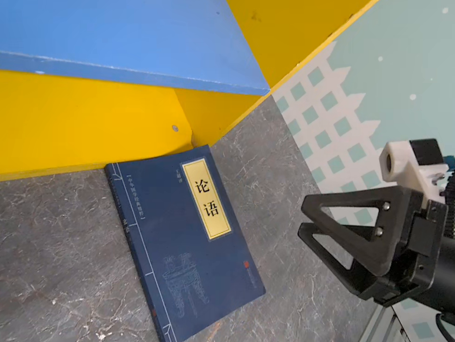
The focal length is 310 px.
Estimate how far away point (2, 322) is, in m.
0.223
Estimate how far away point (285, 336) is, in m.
0.413
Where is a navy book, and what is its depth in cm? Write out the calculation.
Pixel: (198, 274)
Edges: (160, 157), (214, 321)
Size in pixels = √((214 − 160)² + (321 − 157)²) = 173 px
Physical size ≈ 18.5 cm
Depth = focal length × physical size ÷ size in pixels = 310 × 18.5 ÷ 173 = 33.2 cm
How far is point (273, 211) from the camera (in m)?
0.514
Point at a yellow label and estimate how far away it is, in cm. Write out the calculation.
Pixel: (213, 218)
Edges: (192, 162), (220, 235)
Size in pixels = √((220 − 192)² + (235 − 162)²) = 78 px
Physical size ≈ 9.2 cm
Depth = focal length × physical size ÷ size in pixels = 310 × 9.2 ÷ 78 = 36.6 cm
